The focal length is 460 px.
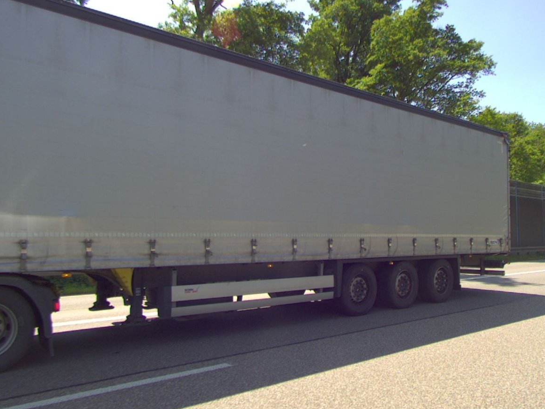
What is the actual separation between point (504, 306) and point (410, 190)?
2962 millimetres

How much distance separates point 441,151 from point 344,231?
135 inches

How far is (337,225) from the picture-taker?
8.00 m

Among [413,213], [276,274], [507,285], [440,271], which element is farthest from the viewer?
[507,285]

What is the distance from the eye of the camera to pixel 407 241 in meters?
9.11

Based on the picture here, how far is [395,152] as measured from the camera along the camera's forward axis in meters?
9.05

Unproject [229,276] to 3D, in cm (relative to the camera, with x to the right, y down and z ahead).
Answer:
(-67, 109, 732)

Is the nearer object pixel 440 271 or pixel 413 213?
pixel 413 213

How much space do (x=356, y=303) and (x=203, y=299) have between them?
2.89 m

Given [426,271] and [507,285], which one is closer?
[426,271]

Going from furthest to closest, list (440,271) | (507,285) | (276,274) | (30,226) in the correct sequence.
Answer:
(507,285), (440,271), (276,274), (30,226)

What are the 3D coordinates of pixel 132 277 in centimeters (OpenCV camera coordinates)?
(-189, 95, 634)

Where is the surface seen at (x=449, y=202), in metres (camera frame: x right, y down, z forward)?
(3.88, -0.05, 10.02)

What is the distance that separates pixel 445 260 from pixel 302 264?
12.4ft

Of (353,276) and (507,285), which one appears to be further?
(507,285)

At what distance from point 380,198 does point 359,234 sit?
3.01 feet

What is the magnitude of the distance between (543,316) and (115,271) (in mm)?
7235

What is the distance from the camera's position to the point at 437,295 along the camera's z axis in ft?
32.2

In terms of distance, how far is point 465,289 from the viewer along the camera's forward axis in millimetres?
12152

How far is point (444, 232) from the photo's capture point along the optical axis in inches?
383

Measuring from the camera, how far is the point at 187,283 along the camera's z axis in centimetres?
677

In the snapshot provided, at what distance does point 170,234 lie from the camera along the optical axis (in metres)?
6.13

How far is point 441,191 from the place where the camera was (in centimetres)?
990
